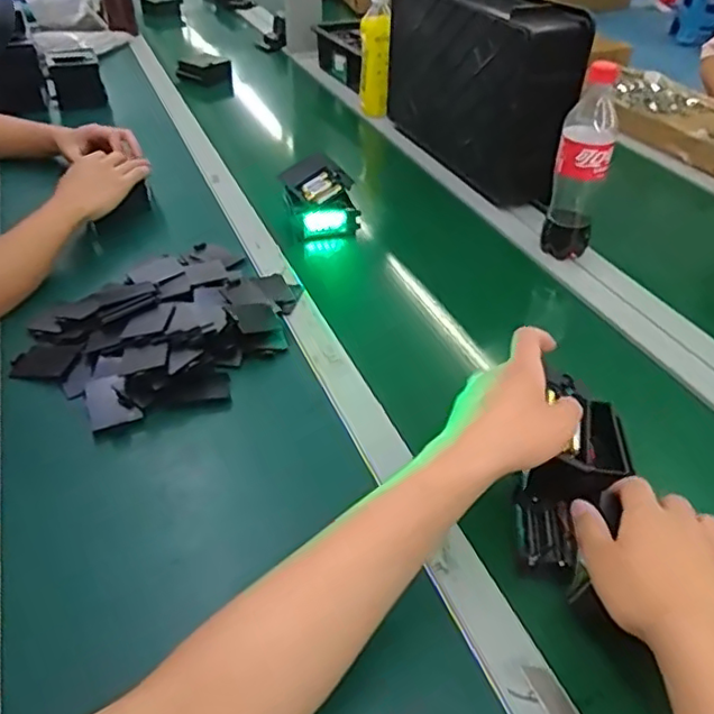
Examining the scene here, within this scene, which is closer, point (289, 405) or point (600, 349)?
point (289, 405)

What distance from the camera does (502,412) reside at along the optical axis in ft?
1.579

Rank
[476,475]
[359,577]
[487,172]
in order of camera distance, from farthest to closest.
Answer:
1. [487,172]
2. [476,475]
3. [359,577]

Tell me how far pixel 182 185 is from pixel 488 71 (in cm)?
56.8

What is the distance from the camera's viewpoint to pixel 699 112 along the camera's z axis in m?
1.285

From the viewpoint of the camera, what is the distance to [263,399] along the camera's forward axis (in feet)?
2.140

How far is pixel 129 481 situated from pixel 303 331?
250 millimetres

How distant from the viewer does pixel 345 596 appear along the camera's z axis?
0.407 meters

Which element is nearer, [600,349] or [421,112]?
[600,349]

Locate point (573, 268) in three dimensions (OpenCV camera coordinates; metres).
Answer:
(0.286, -0.118, 0.859)

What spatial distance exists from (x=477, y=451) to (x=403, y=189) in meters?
1.038

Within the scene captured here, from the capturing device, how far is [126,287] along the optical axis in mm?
771

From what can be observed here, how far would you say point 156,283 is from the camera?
775 mm

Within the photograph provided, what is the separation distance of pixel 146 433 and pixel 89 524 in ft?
0.319

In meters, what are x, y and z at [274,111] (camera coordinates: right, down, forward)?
(-0.213, -0.636, 1.655)

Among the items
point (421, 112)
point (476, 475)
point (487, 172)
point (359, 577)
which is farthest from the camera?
point (421, 112)

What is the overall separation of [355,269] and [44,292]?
854mm

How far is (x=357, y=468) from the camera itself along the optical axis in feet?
1.989

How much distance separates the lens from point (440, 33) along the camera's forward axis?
0.961 m

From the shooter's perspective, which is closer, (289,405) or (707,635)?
(707,635)

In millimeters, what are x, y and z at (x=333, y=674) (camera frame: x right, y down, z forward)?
(-14, 187, 408)

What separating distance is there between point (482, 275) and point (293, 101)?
2.175ft

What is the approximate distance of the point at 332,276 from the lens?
1.569 metres
